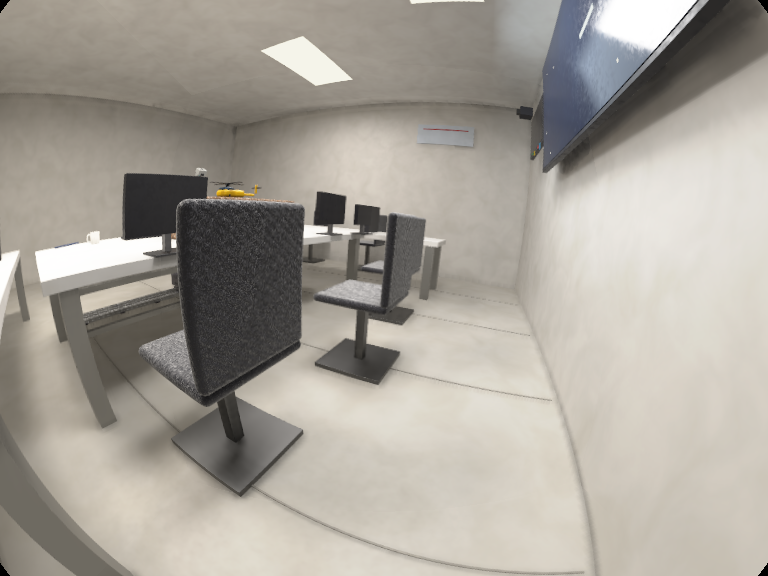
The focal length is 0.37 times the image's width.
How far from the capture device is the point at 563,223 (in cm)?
202.4

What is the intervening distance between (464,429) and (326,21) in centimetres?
386.9

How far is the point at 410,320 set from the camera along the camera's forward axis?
2.727 metres

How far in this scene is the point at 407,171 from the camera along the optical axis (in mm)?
4793

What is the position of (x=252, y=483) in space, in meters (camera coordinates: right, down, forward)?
(-0.487, 0.725, 0.803)

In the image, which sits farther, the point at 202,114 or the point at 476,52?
the point at 202,114

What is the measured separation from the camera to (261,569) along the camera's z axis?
0.486 meters

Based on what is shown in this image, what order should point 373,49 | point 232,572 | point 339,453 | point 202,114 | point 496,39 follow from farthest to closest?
point 202,114, point 373,49, point 496,39, point 339,453, point 232,572

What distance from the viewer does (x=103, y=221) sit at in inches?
131.33

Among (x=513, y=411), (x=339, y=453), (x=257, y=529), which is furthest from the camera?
(x=513, y=411)

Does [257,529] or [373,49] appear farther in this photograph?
[373,49]

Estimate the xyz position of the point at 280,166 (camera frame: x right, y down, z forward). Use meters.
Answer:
(-2.306, -2.707, 5.664)

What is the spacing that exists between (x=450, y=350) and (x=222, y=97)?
5.758 metres

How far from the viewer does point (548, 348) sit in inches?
77.68

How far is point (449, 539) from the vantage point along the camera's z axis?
669 mm

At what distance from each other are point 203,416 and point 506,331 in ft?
8.470

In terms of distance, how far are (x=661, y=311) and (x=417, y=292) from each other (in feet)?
10.462

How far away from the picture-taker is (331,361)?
5.805 ft

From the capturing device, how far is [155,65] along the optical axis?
222.2cm

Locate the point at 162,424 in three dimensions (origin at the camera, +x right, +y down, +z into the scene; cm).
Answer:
(-105.0, 64.7, 95.1)

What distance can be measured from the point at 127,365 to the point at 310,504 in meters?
1.521

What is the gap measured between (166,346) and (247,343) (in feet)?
1.264

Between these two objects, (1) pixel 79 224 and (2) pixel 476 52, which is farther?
(1) pixel 79 224
